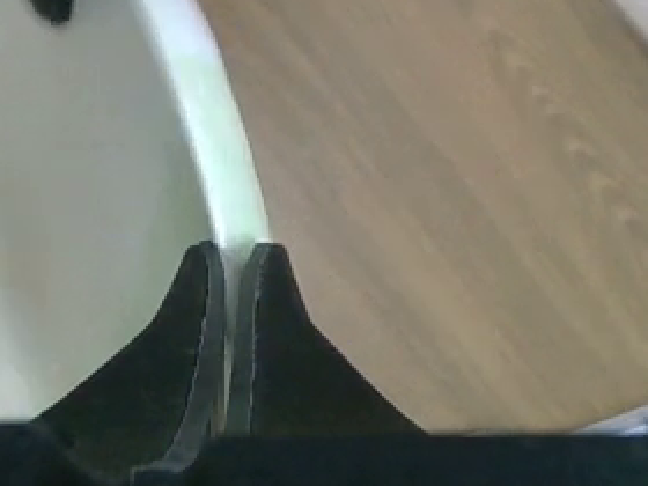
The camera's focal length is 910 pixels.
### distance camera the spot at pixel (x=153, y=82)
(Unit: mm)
It's 170 mm away.

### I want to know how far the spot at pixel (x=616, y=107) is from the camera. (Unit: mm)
That's 450 mm.

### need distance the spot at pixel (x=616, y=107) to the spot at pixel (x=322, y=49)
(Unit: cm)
16.0 cm

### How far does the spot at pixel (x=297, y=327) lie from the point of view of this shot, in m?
Estimated at 0.107 m.

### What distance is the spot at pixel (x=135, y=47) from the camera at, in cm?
Roughly 17.2 cm from the viewpoint.

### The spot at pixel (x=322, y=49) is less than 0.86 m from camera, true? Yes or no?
Yes.

